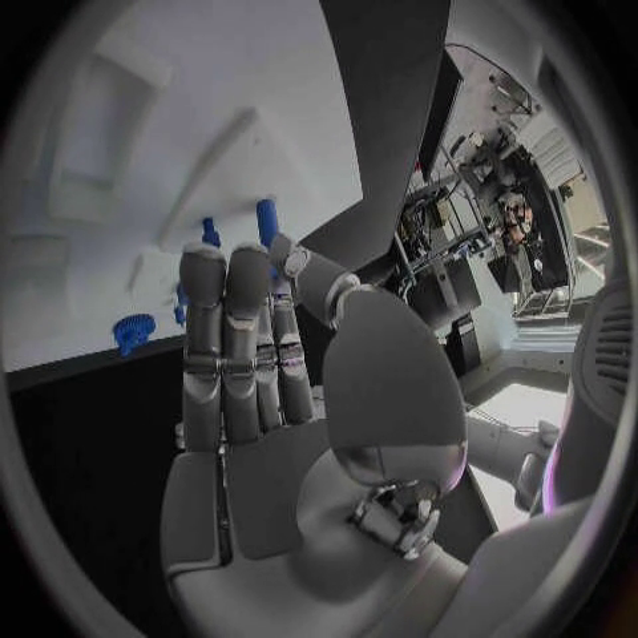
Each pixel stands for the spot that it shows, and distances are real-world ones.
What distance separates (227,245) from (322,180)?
0.103 m

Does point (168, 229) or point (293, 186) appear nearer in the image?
point (168, 229)

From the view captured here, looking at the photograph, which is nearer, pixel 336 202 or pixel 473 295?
pixel 336 202

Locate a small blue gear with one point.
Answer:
(132,330)

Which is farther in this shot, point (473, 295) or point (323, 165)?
point (473, 295)

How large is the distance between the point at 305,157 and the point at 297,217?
0.069 metres

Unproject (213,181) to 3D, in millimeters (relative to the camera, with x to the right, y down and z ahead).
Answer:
(-64, -70, 91)

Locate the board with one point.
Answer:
(161, 121)

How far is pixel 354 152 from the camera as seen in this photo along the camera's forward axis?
12.6cm

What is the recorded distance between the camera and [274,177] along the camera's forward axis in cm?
11.7

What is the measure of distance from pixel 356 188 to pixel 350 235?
0.132 m

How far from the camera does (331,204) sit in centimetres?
18.8

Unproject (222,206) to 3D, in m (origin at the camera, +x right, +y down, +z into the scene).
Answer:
(-0.067, -0.066, 0.114)

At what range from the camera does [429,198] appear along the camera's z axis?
3.052 feet

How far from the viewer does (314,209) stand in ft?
0.597

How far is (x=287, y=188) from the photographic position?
0.440 ft

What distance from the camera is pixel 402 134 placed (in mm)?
121

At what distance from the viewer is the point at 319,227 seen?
9.14 inches

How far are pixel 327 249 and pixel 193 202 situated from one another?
9.83 inches
